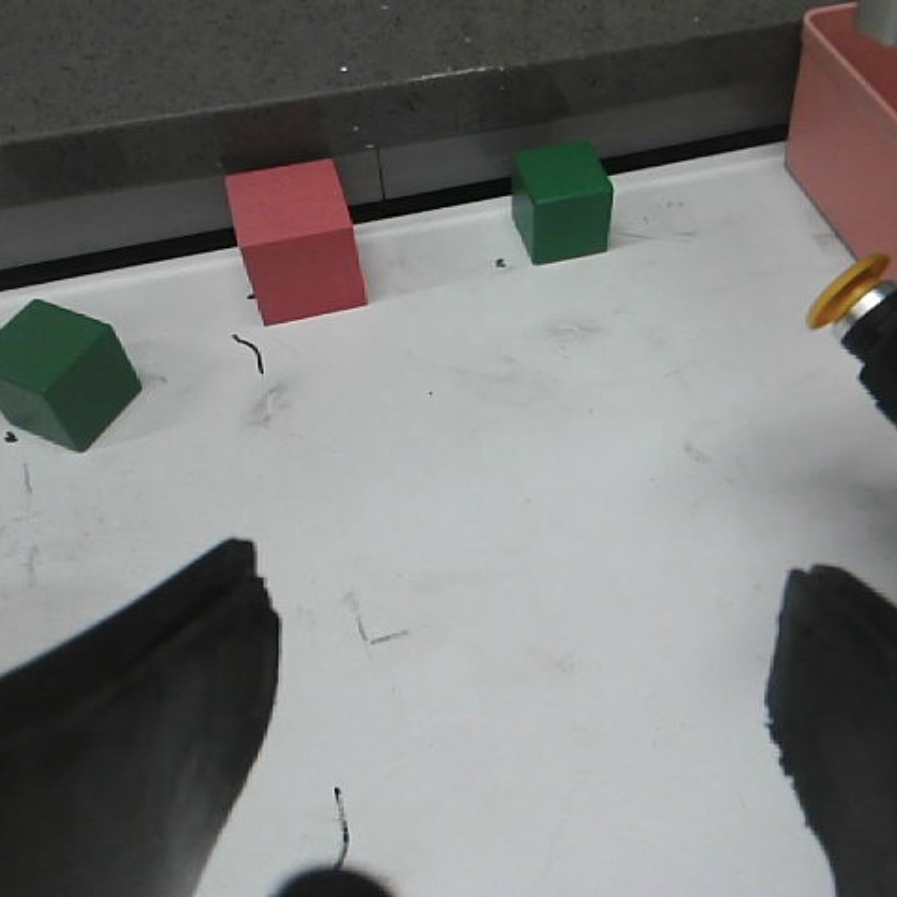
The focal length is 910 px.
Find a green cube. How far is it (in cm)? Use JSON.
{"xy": [58, 372], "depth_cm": 42.8}
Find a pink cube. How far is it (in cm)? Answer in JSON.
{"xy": [290, 213], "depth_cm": 48.3}
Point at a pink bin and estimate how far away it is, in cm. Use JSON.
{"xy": [884, 148], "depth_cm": 49.2}
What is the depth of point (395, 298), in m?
0.530
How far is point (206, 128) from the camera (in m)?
0.487
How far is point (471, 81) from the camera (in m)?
0.514
